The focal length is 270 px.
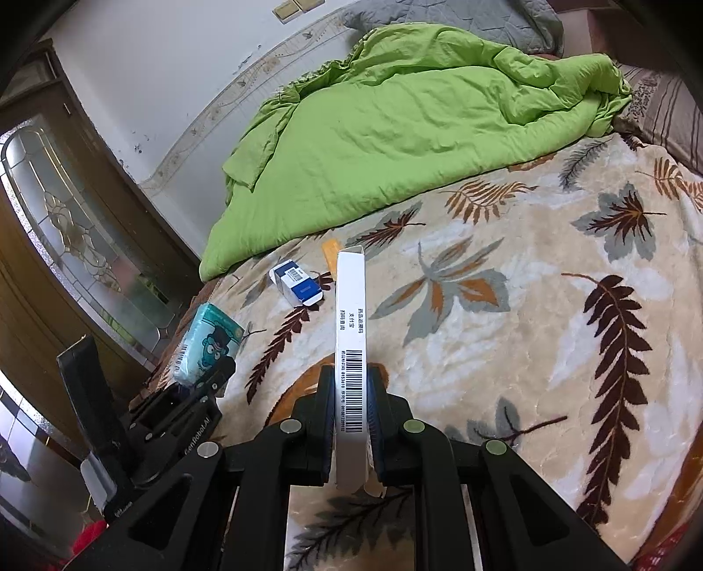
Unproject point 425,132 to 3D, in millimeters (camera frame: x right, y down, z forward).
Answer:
(162, -355, 461)

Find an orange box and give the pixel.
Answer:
(331,252)

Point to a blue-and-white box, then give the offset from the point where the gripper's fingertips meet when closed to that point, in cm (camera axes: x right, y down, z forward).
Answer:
(296, 287), offset (-7.3, -5.9, 24.5)

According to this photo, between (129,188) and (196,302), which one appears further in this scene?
(129,188)

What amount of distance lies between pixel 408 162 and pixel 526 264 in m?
0.36

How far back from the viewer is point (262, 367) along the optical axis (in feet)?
1.10

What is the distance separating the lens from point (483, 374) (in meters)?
0.18

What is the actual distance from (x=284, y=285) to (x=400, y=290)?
0.18 meters

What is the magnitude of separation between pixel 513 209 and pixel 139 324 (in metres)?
1.19

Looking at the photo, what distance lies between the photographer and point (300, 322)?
0.37 m

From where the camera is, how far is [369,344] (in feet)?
0.90

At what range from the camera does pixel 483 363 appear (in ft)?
0.61

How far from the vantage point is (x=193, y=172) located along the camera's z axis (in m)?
0.94

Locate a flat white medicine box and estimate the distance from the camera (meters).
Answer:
(349,352), 0.116 meters

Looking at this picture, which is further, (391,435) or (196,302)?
(196,302)

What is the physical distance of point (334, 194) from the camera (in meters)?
0.53

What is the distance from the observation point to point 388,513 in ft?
0.46

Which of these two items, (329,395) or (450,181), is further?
(450,181)

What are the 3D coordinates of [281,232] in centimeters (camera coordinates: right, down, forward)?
(-15.2, -16.5, 59.9)

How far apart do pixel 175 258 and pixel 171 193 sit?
32.6cm
